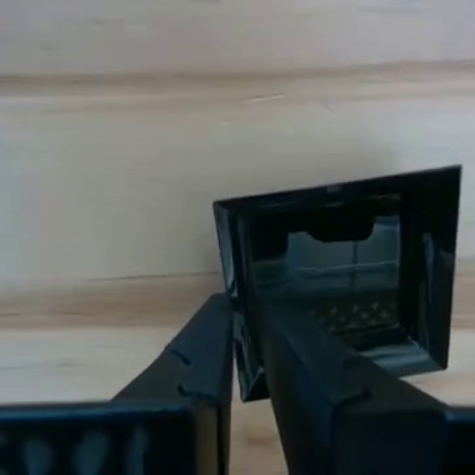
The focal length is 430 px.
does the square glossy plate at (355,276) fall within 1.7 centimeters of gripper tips no
